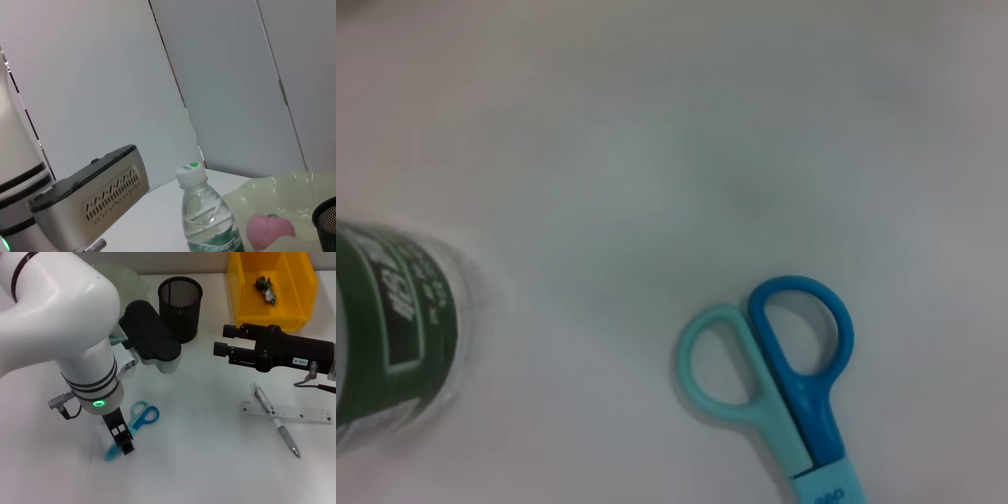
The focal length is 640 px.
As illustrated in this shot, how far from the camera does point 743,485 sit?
0.193 metres

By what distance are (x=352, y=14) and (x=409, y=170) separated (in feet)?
0.186

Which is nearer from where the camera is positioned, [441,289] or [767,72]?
[441,289]

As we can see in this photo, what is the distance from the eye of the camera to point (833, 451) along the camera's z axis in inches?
7.30

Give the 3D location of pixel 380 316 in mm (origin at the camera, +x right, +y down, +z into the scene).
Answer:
(-59, 13, 134)

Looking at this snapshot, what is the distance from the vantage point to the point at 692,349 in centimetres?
19.7

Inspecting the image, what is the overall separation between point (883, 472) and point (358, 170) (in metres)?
0.188

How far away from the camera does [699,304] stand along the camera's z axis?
0.650ft

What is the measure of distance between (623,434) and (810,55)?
131 mm

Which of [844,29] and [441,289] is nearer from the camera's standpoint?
[441,289]

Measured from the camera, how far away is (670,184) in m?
0.201

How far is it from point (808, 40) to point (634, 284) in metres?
0.094

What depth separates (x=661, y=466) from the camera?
195 mm

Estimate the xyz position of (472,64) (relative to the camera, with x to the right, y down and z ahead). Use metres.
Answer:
(-0.062, -0.062, 0.208)

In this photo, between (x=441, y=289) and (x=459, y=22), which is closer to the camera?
(x=441, y=289)

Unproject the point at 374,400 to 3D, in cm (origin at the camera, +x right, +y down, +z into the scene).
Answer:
(-6.1, 3.1, 13.6)

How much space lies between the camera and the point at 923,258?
0.195 m

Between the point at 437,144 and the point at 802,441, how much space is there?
146 mm

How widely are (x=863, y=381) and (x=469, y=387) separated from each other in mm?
121

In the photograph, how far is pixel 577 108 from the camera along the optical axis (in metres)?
0.205

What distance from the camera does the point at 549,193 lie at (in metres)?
0.204
